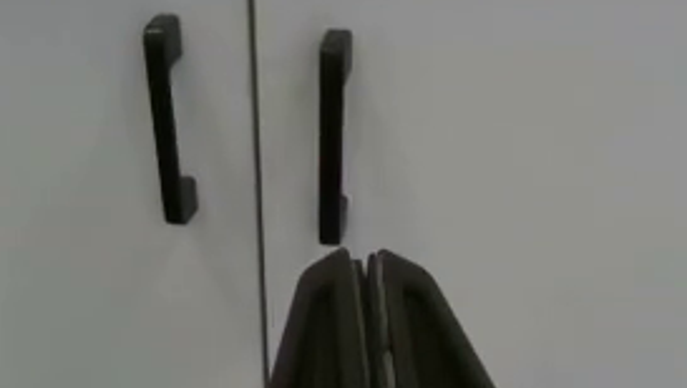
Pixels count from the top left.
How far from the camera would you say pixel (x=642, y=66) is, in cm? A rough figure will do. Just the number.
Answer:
36
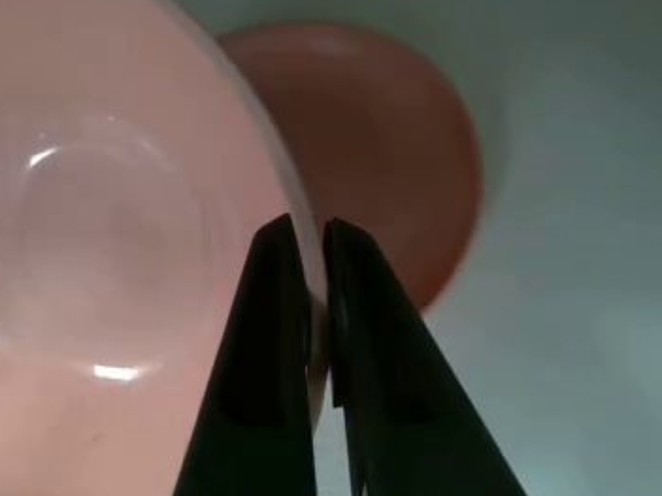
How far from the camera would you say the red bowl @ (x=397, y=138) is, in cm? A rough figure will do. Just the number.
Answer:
24
